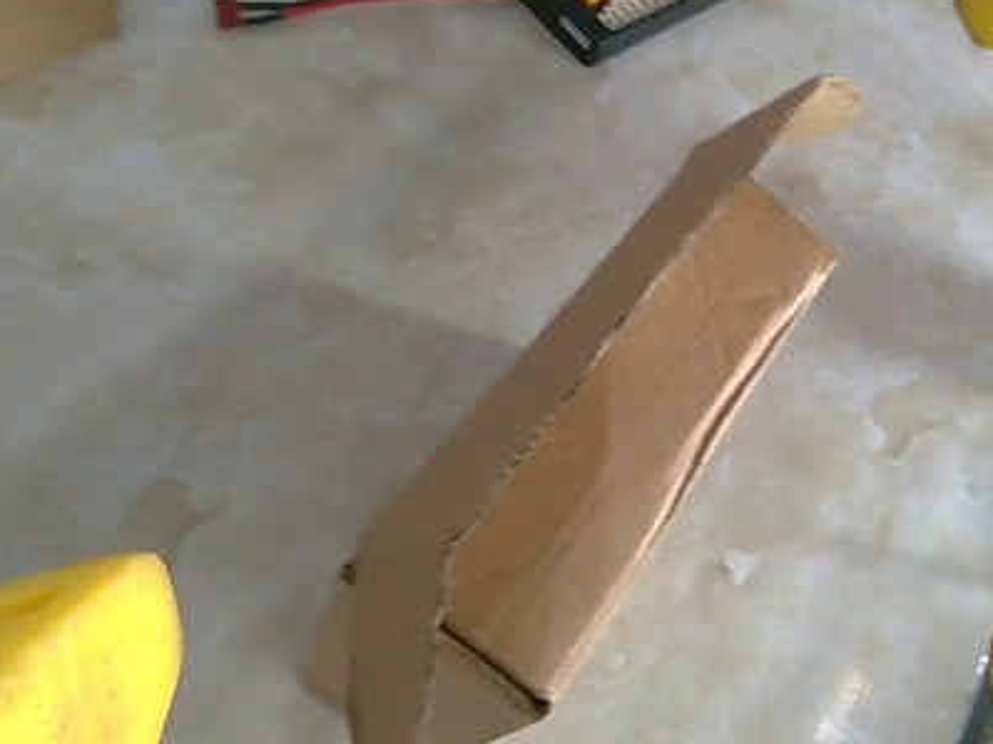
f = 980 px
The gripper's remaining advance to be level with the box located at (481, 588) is 8.1 centimetres.
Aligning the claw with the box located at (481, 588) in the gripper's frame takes 2.1 centimetres to the left and 7.8 centimetres down.
